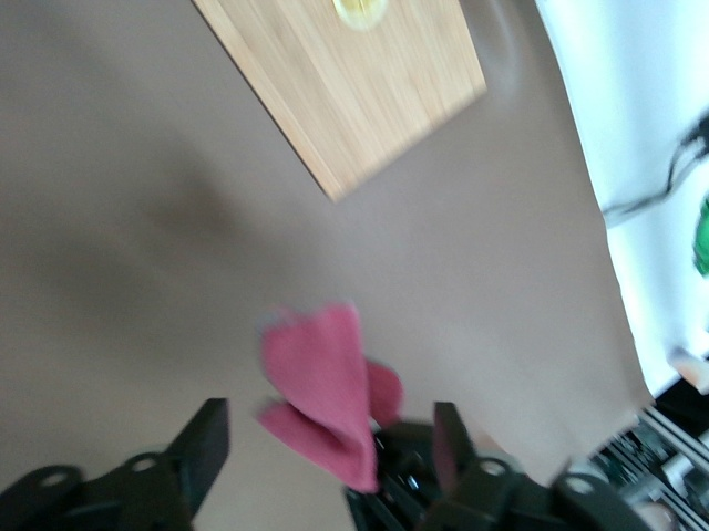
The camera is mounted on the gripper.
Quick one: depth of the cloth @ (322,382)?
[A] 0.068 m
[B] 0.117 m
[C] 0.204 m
[C] 0.204 m

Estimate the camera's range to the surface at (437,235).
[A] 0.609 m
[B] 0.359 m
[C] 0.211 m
[A] 0.609 m

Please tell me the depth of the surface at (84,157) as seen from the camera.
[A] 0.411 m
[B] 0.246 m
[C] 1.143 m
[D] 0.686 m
[A] 0.411 m

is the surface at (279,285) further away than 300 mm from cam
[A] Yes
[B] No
[A] Yes

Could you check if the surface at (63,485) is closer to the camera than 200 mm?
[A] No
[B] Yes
[B] Yes

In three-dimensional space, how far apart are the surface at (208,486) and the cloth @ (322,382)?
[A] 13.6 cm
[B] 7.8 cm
[B] 7.8 cm

